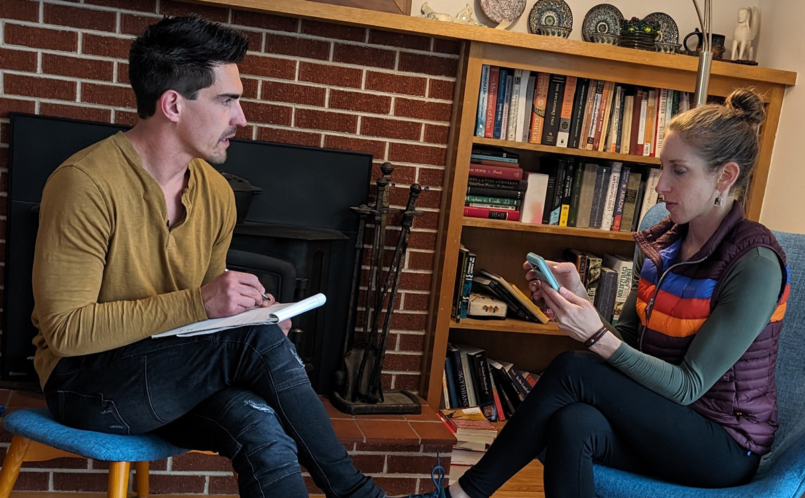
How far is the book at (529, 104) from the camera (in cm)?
259.8
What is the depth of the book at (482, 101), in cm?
253.5
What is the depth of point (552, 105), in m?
2.598
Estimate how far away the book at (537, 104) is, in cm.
258.8
